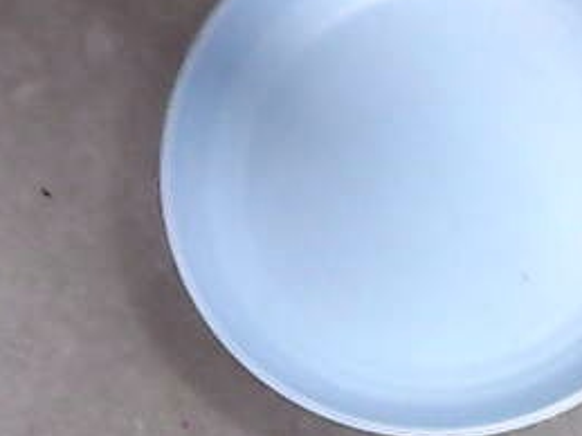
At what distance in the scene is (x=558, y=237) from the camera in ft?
1.21

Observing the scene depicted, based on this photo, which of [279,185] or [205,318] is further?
[279,185]

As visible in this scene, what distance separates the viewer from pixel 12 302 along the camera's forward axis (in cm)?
40.9

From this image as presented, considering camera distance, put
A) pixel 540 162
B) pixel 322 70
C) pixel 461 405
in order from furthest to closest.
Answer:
pixel 322 70 > pixel 540 162 > pixel 461 405

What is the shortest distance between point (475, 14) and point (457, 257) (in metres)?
0.10

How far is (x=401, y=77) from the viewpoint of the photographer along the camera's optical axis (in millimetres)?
396

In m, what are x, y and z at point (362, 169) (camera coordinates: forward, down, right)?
(0.389, -0.018, 0.027)

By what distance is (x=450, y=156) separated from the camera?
15.14 inches

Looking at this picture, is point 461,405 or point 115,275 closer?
point 461,405

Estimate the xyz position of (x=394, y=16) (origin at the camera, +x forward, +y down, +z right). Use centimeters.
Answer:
(40.3, -7.8, 4.0)

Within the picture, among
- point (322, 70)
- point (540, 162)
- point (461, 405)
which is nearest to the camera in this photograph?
point (461, 405)

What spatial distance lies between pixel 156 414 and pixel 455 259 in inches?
5.02

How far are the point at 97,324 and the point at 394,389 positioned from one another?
121 mm

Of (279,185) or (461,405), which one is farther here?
(279,185)

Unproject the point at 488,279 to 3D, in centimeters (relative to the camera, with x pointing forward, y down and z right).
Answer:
(37.0, 2.3, 7.2)

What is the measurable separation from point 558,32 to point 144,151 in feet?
0.55

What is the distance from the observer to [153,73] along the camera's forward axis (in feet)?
1.39

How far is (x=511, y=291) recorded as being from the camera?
367mm

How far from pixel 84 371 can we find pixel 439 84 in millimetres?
176

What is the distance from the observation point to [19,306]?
408 millimetres

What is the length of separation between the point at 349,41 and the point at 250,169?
6.3cm

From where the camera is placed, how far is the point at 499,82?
0.39m

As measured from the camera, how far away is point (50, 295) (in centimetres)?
40.7
